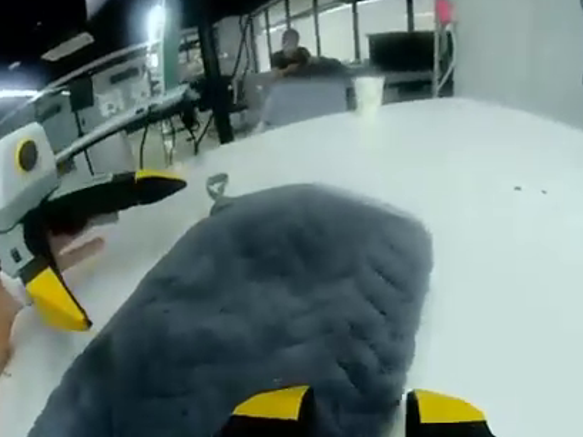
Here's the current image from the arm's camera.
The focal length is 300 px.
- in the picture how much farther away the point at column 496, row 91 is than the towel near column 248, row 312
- 1.753 m
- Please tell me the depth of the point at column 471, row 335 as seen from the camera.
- 0.133 m
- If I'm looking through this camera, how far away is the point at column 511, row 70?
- 1.717 m
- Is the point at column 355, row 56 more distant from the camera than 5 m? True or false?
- false
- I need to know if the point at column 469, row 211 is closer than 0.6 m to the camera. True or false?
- true
